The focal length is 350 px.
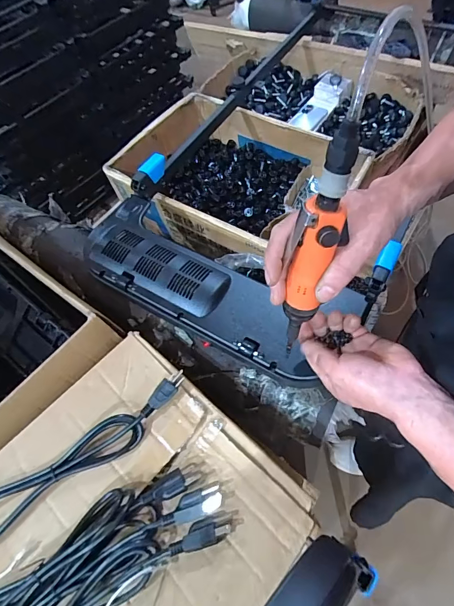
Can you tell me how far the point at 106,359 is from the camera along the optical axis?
523 millimetres

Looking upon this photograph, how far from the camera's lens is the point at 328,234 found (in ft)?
0.94

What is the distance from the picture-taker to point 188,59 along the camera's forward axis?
165.2cm

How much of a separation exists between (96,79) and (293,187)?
1158mm

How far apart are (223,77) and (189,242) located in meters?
0.60

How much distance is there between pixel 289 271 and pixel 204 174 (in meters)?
0.66

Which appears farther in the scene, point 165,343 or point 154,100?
point 154,100

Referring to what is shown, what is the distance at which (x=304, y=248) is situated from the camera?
312mm

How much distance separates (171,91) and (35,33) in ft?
2.37

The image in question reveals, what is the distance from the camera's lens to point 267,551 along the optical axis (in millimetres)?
399

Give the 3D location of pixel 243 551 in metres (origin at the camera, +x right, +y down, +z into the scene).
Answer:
(0.021, 0.266, 0.404)

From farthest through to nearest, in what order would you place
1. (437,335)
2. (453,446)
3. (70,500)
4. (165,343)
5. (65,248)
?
(65,248) > (165,343) > (70,500) > (437,335) > (453,446)

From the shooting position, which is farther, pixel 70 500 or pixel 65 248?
pixel 65 248

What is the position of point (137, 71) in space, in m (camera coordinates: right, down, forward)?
(-0.466, -1.227, 1.836)

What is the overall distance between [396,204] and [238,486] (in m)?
0.36

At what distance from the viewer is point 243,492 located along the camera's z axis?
0.43 metres

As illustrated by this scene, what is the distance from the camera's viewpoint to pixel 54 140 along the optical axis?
5.034 ft

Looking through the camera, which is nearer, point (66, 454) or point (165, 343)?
point (66, 454)

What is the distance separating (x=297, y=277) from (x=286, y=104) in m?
0.92

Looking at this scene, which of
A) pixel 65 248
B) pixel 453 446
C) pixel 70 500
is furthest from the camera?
pixel 65 248

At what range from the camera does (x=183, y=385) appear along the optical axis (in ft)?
1.59

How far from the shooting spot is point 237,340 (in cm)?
51.0

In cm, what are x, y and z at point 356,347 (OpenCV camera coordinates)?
(16.0, 5.4, 42.0)
